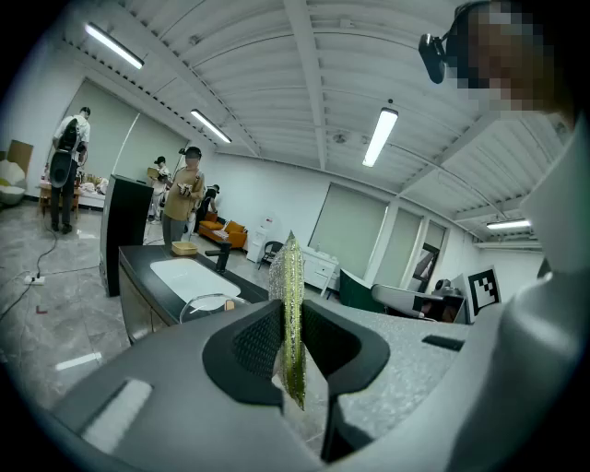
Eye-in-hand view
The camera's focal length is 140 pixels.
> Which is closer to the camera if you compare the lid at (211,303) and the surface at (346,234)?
the lid at (211,303)
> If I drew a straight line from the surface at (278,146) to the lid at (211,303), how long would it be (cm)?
383 centimetres
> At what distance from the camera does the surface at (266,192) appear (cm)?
383 centimetres
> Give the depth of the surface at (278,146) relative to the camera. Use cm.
330 centimetres
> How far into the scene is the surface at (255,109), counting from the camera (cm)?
208 centimetres
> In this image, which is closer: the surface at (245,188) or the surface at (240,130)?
the surface at (240,130)
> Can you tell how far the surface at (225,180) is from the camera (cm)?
410 centimetres
